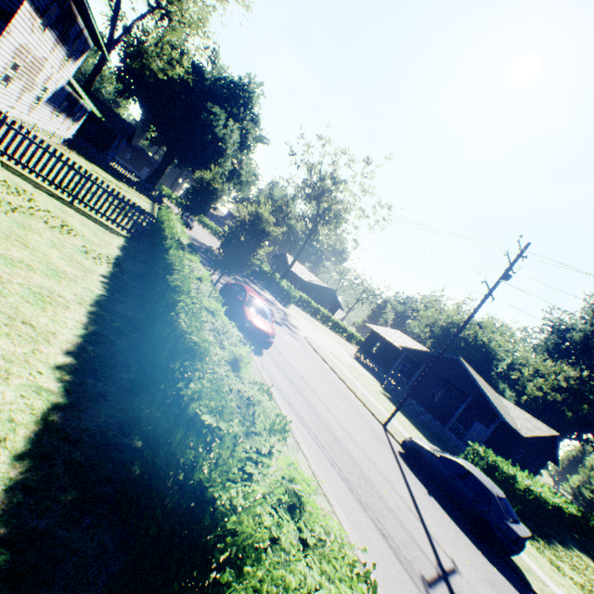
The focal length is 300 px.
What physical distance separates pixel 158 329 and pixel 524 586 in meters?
13.6

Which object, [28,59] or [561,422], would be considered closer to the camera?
[28,59]

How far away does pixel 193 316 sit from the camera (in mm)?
5359

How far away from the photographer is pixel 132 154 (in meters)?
77.1

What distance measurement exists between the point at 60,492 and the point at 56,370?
202 cm

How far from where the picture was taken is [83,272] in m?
8.03

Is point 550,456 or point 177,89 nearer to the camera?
point 550,456

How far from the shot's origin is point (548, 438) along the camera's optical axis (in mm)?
28094

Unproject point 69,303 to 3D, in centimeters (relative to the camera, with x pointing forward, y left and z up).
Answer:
(630, 483, -13)

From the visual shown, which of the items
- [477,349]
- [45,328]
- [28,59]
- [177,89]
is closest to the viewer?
[45,328]

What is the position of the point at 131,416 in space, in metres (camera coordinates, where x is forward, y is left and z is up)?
(4.45, 2.48, -1.79)

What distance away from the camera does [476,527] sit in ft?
34.1

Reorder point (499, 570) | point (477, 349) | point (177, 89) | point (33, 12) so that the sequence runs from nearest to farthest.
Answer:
point (499, 570) < point (33, 12) < point (177, 89) < point (477, 349)

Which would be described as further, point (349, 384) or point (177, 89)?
point (177, 89)

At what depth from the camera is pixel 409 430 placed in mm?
19719

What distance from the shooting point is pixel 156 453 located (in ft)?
10.5

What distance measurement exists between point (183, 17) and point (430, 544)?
4387cm

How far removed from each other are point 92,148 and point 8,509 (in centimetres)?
4120

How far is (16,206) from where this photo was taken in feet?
29.1

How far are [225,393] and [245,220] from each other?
39.8 feet

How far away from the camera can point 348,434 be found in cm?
1078

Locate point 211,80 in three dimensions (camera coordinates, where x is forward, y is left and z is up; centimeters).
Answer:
(5141, 1486, 3751)

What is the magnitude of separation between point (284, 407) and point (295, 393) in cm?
181
